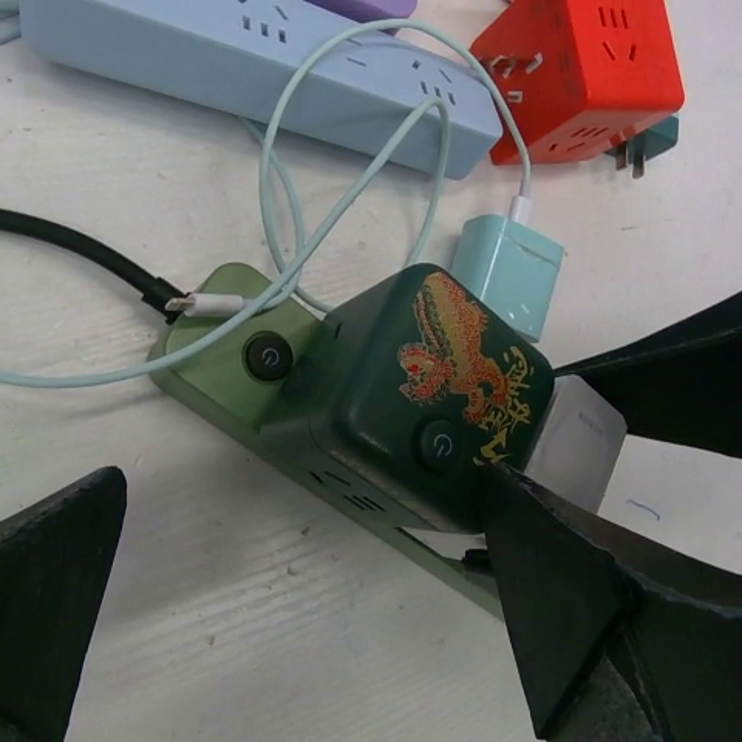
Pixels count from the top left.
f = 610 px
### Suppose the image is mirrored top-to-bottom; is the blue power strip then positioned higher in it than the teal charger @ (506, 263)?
No

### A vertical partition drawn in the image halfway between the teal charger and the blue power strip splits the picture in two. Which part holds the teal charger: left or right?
Right

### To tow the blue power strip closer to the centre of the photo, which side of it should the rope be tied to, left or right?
Right

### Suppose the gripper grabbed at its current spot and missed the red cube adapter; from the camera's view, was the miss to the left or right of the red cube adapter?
Left

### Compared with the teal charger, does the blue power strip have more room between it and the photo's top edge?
No

